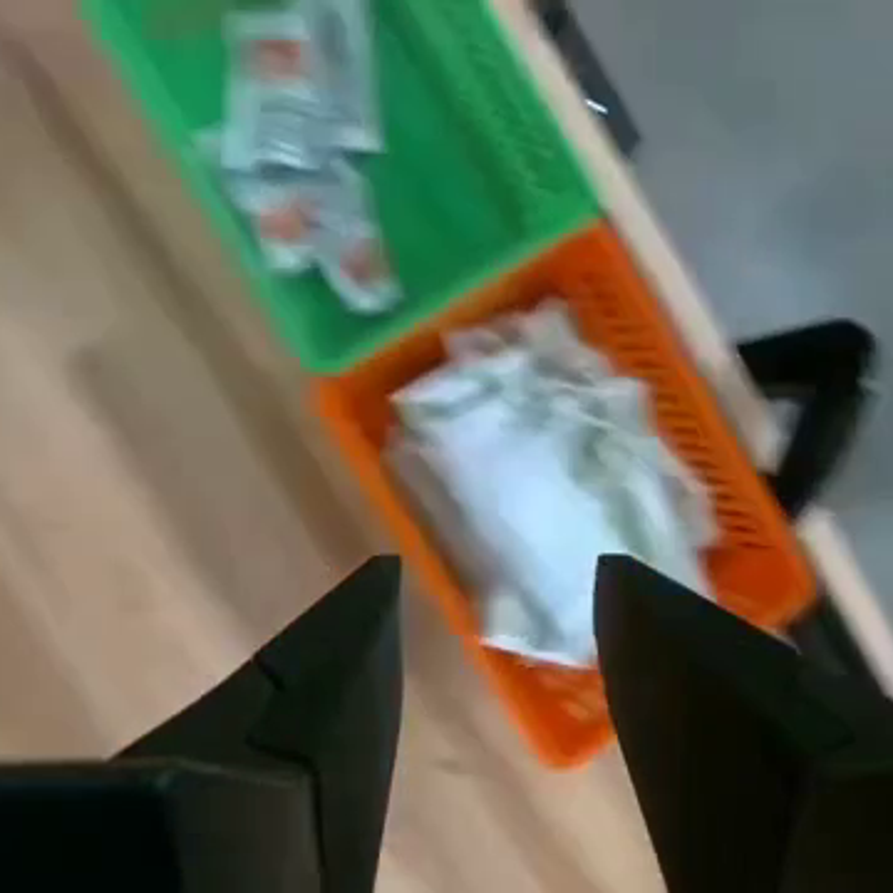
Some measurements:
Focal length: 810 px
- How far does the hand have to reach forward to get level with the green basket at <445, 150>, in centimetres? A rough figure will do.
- ~23cm
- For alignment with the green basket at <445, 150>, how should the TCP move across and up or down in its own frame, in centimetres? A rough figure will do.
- 1cm left, 5cm up
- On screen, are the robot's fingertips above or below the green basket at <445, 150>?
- below
